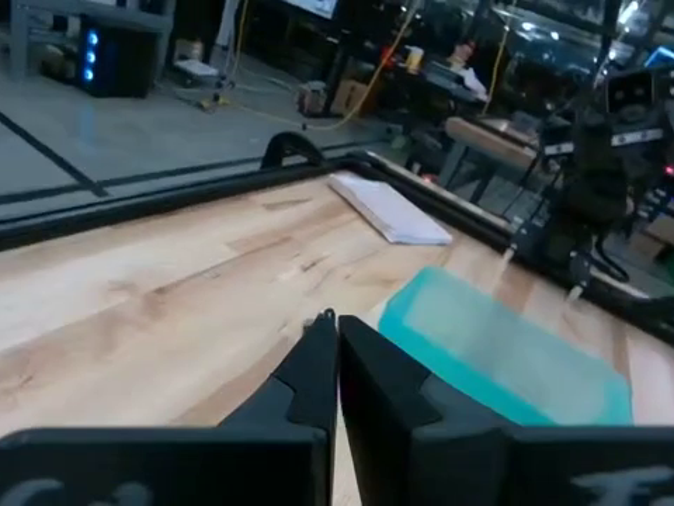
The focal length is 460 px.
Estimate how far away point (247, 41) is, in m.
5.21
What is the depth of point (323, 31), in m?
4.69
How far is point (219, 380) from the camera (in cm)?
31.0
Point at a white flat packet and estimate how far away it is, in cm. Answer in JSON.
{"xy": [391, 211], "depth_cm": 67.3}
